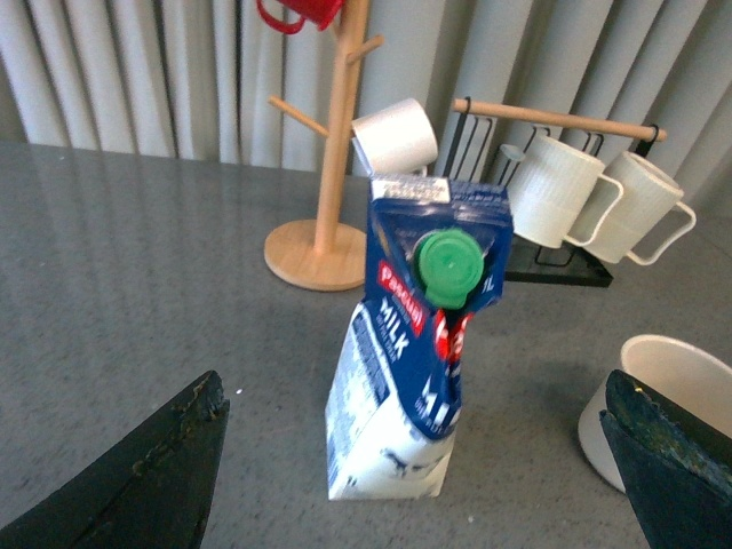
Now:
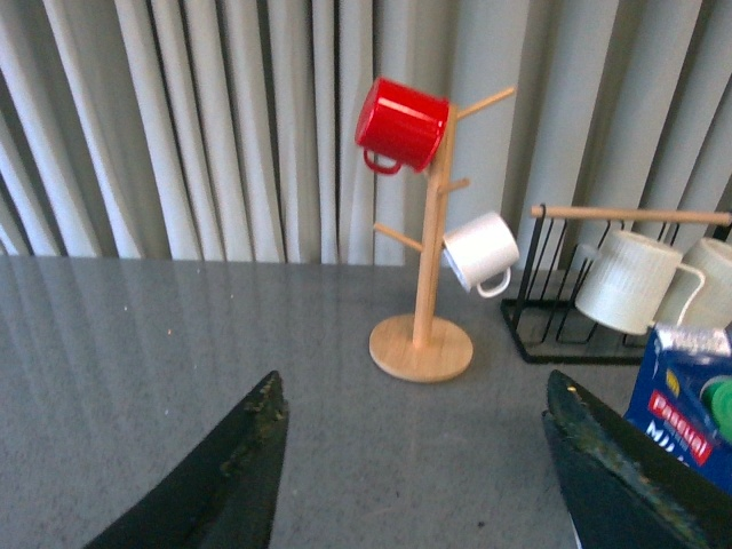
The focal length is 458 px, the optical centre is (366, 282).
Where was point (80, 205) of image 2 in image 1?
out of view
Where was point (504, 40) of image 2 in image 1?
out of view
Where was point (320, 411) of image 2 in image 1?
[198, 317]
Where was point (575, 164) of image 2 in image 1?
[506, 66]
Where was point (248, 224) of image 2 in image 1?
[128, 106]
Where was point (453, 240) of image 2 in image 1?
[364, 127]
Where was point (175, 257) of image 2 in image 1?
[32, 141]
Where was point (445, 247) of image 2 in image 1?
[354, 135]
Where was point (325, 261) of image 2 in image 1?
[224, 159]
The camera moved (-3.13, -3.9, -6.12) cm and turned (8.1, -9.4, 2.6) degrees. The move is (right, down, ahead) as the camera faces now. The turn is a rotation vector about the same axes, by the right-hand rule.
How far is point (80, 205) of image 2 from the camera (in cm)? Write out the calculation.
Match in image 1: out of view, so can't triangulate
Estimated depth ≈ 72.3 cm
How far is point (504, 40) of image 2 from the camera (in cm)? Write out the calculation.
Match in image 1: out of view, so can't triangulate
Estimated depth ≈ 57.2 cm
